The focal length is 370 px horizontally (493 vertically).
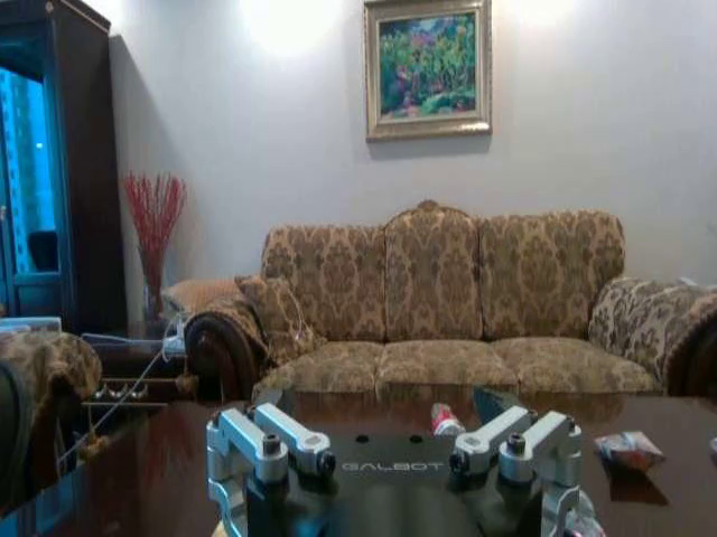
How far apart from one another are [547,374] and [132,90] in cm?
292.9

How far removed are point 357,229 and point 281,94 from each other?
3.037 feet

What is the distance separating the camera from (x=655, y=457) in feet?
2.329

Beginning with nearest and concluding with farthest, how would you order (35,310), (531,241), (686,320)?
(686,320)
(531,241)
(35,310)

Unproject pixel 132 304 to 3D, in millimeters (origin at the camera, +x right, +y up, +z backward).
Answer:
(-1659, -172, -2621)

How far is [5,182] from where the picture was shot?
2211 mm

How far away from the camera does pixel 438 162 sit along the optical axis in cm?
236.4

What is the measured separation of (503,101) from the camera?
229.2cm

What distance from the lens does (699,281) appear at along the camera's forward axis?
215.2cm

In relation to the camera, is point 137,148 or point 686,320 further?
point 137,148

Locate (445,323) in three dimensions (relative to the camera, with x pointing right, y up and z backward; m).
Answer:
(0.470, -0.210, -2.006)

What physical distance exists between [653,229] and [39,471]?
3055mm

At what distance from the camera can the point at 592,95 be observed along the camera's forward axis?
2210mm

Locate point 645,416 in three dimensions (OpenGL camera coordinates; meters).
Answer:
(0.739, -0.279, -0.923)

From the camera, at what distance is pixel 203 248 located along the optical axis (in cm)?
254.7

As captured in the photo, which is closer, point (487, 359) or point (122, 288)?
point (487, 359)

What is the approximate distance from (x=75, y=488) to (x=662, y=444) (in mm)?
1264

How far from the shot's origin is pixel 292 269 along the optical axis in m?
2.136

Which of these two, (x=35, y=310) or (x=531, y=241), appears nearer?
(x=531, y=241)

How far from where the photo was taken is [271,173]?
2.476 m

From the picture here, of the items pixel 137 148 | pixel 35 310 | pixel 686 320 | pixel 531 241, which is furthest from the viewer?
pixel 137 148

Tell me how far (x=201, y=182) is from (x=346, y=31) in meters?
1.263

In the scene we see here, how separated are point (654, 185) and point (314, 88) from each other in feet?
7.159
